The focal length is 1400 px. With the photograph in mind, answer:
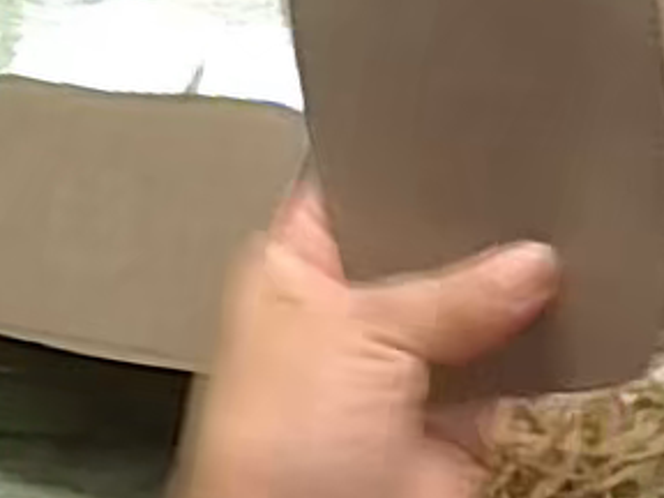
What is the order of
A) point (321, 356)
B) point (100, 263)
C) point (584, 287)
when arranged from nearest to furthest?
point (321, 356)
point (584, 287)
point (100, 263)

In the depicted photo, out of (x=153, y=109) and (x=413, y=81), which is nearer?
(x=413, y=81)

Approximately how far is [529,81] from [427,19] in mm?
29

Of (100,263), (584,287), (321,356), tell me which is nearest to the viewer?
(321,356)

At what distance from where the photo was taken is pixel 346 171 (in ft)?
1.129

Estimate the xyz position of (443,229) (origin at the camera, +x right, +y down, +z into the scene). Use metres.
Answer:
(0.027, -0.005, 0.341)

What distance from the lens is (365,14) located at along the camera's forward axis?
336 millimetres

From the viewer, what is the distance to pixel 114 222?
0.437m

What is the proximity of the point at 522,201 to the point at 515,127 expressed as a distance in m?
0.018

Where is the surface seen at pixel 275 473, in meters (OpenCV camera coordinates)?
(-0.012, 0.046, 0.293)

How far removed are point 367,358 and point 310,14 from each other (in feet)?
0.296

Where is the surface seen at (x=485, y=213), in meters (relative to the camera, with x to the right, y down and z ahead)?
(0.037, -0.009, 0.338)

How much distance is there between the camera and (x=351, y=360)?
0.300 metres

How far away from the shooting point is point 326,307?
1.026ft

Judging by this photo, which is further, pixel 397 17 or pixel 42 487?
pixel 42 487

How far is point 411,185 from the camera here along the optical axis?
341mm

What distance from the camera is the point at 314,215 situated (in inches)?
13.82

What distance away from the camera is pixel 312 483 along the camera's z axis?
291 millimetres

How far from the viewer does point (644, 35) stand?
12.59 inches

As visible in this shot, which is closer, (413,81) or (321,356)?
(321,356)

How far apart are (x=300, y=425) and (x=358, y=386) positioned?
0.048 ft

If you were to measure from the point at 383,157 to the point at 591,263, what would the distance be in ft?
0.185

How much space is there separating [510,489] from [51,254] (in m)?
0.156
